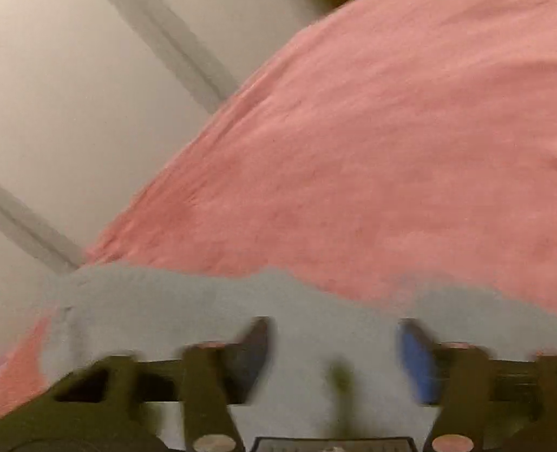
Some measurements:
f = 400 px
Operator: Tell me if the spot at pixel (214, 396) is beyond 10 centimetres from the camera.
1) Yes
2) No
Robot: 2
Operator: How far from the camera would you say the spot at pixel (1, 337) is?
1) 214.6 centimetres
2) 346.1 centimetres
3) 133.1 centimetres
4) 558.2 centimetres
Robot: 3
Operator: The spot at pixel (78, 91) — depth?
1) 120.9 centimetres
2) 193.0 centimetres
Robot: 1
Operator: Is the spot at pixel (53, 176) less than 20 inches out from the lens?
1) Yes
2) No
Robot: 2
